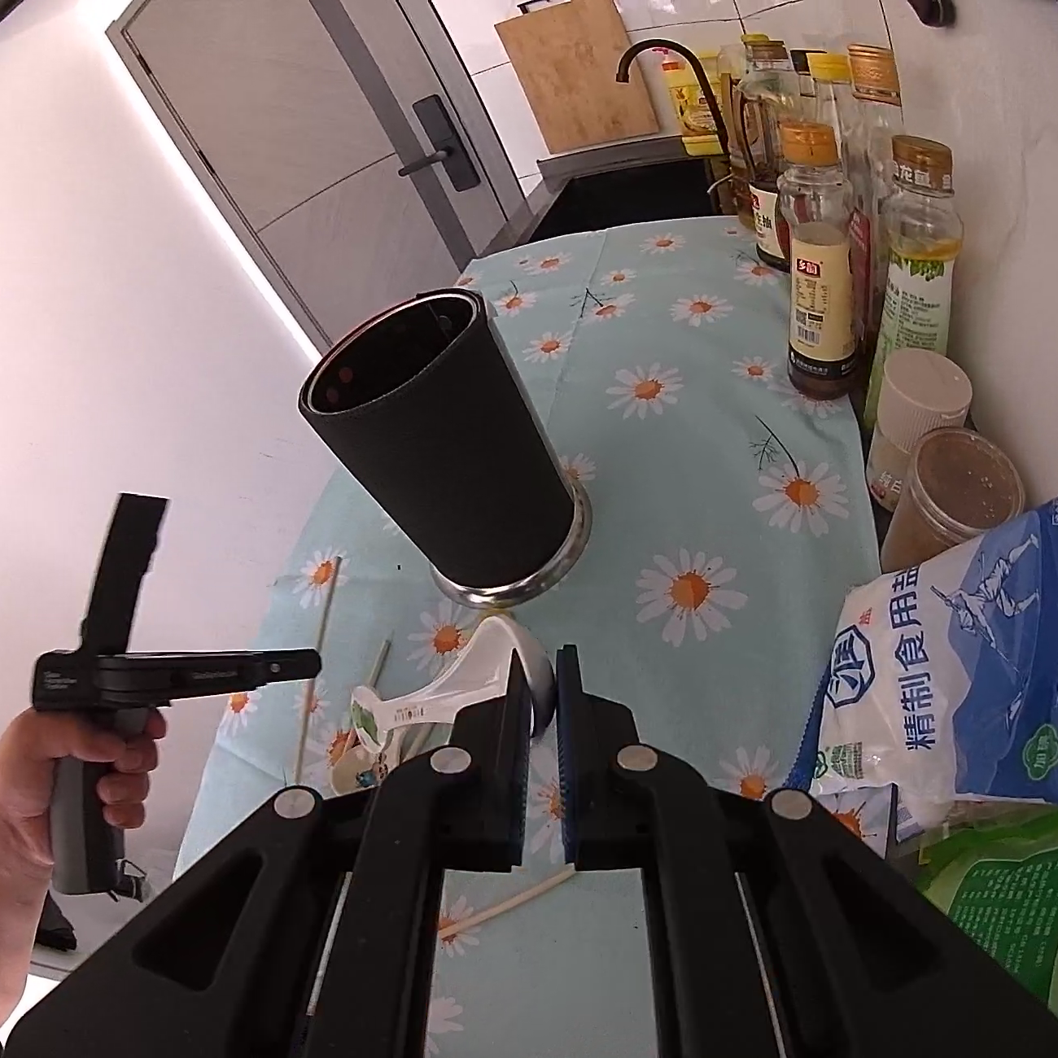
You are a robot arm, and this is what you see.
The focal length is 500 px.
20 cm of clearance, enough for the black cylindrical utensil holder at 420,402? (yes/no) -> yes
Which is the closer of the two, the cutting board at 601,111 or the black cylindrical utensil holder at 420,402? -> The black cylindrical utensil holder is closer.
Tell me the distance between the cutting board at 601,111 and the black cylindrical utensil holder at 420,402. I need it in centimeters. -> approx 103.3 cm
